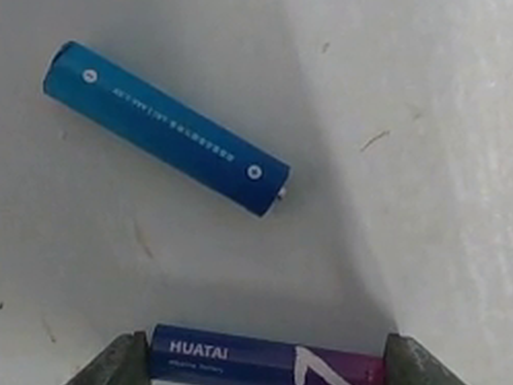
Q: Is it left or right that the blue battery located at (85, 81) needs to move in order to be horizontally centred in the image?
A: right
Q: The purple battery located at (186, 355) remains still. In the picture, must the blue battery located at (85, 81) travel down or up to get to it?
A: down
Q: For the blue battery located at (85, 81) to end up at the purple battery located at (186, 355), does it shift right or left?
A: right
